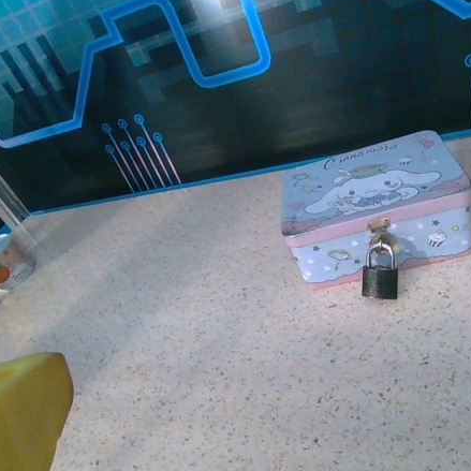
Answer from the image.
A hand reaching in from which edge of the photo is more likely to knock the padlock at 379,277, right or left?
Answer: right
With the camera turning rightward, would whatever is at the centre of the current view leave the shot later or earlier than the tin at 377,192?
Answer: earlier
